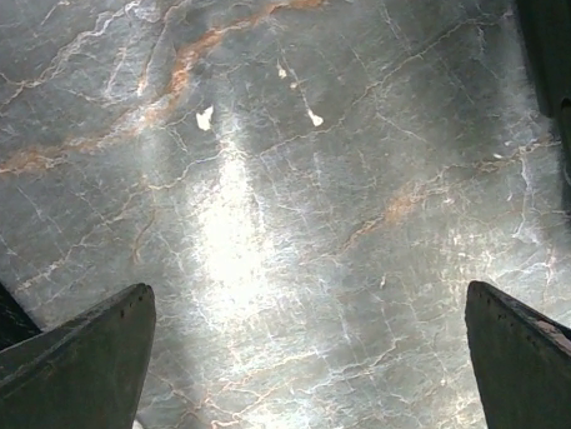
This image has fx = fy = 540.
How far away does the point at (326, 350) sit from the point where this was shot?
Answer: The point at (326, 350) sits about 10.9 in away.
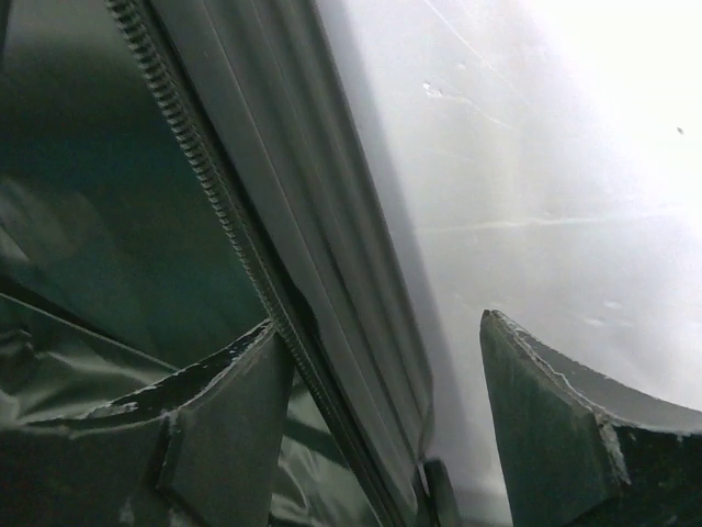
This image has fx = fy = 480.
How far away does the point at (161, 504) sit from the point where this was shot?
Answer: The point at (161, 504) sits about 2.6 in away.
